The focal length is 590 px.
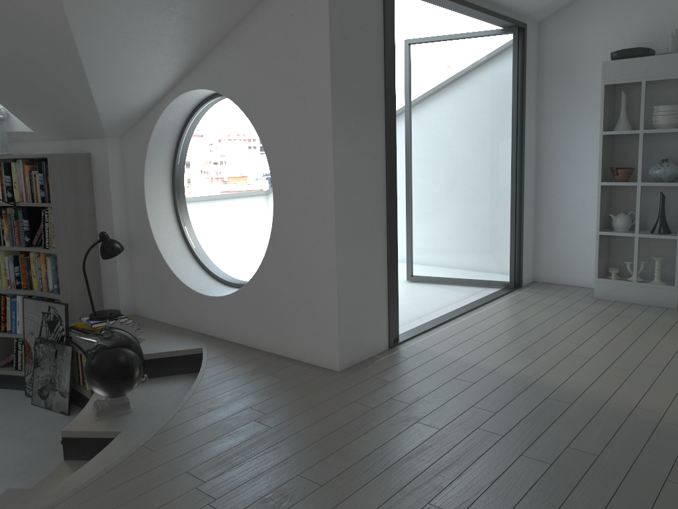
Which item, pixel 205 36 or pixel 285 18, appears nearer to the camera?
pixel 285 18

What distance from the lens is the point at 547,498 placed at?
2198mm

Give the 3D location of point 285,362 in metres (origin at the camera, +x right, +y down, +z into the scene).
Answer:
(-0.34, 0.80, 3.71)

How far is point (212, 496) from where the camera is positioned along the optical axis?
7.46 feet

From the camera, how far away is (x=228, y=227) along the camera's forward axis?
2277 centimetres

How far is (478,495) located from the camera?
2231mm

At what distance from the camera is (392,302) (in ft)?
12.8

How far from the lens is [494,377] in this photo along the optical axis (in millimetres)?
3383

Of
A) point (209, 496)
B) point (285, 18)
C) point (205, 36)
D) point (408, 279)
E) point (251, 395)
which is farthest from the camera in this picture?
point (408, 279)

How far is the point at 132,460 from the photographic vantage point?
2.56m

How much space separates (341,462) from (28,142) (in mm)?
4269

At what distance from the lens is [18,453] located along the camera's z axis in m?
4.06

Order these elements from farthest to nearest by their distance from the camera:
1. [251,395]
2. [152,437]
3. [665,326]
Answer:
[665,326] → [251,395] → [152,437]

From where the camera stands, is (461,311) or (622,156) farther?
(622,156)

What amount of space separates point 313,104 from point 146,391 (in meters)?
2.09

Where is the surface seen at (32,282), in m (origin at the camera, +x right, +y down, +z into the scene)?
(-2.64, 0.39, 5.06)

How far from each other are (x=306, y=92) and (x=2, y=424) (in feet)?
11.5

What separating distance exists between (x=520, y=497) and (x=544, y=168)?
3.99 meters

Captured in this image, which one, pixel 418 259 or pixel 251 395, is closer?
pixel 251 395

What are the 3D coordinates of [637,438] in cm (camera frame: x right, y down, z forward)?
(134, 90, 263)

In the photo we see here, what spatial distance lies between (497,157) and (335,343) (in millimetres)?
24364

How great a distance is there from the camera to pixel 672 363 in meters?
3.52

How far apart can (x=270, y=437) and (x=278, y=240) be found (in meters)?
1.35
